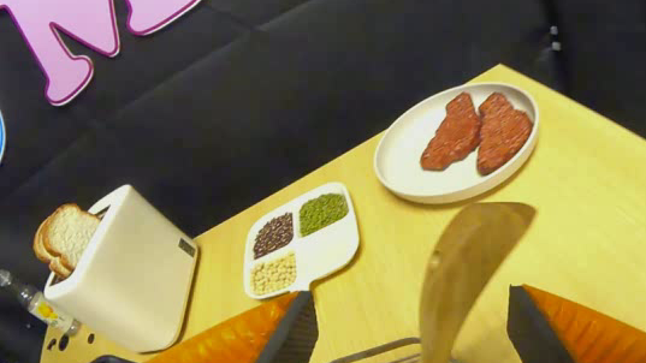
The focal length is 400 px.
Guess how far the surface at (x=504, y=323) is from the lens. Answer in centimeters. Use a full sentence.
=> The distance from the camera to the surface at (x=504, y=323) is 24.2 centimeters.
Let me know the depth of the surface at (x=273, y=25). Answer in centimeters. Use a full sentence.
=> Along the camera's viewing axis, the surface at (x=273, y=25) is 56.6 centimeters out.
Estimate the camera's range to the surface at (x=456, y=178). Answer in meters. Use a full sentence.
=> From the lens, the surface at (x=456, y=178) is about 0.375 meters away.
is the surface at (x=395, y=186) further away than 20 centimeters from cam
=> yes
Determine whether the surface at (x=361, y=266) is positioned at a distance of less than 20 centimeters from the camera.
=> no
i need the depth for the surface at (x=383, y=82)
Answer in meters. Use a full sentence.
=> The camera is separated from the surface at (x=383, y=82) by 0.649 meters.
